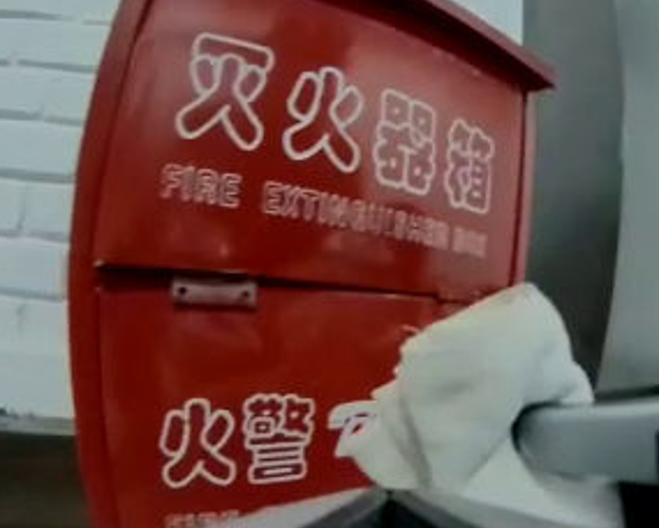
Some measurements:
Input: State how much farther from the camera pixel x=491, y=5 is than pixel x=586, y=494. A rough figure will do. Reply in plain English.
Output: It's 19 inches deeper.
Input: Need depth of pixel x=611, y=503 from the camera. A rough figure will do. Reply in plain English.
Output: About 4 inches from the camera.
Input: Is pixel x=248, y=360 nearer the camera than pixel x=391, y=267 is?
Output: yes
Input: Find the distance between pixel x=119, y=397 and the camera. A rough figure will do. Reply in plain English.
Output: That's 7 inches.
